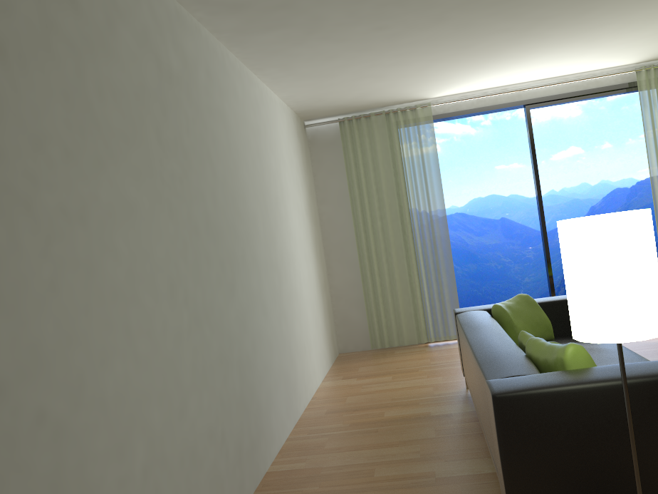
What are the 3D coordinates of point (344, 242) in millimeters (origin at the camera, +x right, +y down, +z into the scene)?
(173, -48, 7111)

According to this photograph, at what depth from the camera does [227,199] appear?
3.70 metres

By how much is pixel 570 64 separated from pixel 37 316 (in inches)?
225

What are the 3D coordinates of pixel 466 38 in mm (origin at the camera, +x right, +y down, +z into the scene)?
(1028, -1559, 4739)

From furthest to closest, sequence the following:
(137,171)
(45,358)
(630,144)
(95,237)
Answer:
(630,144), (137,171), (95,237), (45,358)

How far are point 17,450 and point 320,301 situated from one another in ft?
15.9

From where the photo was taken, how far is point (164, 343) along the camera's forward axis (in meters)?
2.54

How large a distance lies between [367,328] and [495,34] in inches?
140

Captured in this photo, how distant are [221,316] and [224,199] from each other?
2.39ft

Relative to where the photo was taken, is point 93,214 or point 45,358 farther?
point 93,214

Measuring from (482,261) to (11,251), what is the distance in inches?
471

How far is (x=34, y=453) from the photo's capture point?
65.1 inches

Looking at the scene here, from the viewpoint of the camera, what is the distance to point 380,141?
6894 mm

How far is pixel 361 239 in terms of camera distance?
696 cm

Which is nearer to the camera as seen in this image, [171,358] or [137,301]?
[137,301]

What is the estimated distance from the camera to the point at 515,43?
16.6ft

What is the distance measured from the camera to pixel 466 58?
5325 millimetres

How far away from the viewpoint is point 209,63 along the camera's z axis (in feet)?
12.3

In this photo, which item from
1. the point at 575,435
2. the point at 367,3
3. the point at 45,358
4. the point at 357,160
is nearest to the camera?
the point at 45,358

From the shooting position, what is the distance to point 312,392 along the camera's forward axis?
534 cm

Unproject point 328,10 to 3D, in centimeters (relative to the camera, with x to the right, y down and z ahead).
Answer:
(0, -140, 375)

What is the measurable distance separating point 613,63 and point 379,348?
149 inches

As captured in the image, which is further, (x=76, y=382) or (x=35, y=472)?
(x=76, y=382)
